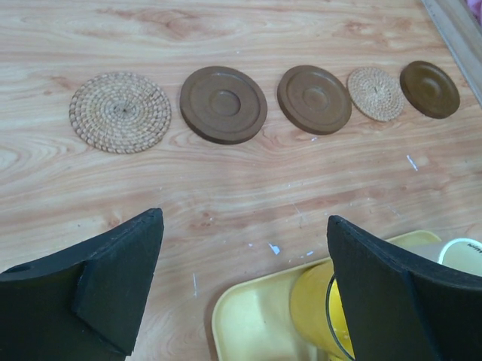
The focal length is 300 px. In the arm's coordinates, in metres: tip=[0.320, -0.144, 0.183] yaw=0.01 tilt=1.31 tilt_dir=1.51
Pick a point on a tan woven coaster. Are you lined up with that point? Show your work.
Tan woven coaster: at (119, 113)
Spot straight below the gripper: (204, 268)
Offset right in the image ≈ -0.111 m
Offset up in the image ≈ 0.161 m
Image right, in the arm's axes = (cos(yaw), sin(yaw)) = (cos(0.01), sin(0.01)) = (1.000, 0.010)
Image up, in the arm's axes = (-sin(yaw), cos(yaw)) = (-0.010, 1.000)
Move = offset right × image right + offset up × image up = -0.111 × (1.000, 0.010) + 0.161 × (-0.010, 1.000) = (-0.113, 0.160) m
Target = tip + move = (0.320, -0.144) + (-0.113, 0.160) = (0.207, 0.016) m
Length of the move = √((-0.113)² + 0.160²) = 0.196 m
Lined up (within 0.02 m)? 0.196 ≥ 0.02, so no
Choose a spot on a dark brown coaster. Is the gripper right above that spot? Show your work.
Dark brown coaster: at (223, 103)
Spot straight below the gripper: (204, 268)
Offset right in the image ≈ 0.005 m
Offset up in the image ≈ 0.198 m
Image right, in the arm's axes = (cos(yaw), sin(yaw)) = (cos(0.01), sin(0.01)) = (1.000, 0.010)
Image up, in the arm's axes = (-sin(yaw), cos(yaw)) = (-0.010, 1.000)
Move = offset right × image right + offset up × image up = 0.005 × (1.000, 0.010) + 0.198 × (-0.010, 1.000) = (0.003, 0.198) m
Target = tip + move = (0.320, -0.144) + (0.003, 0.198) = (0.323, 0.054) m
Length of the move = √(0.003² + 0.198²) = 0.198 m
Lined up (within 0.02 m)? 0.198 ≥ 0.02, so no
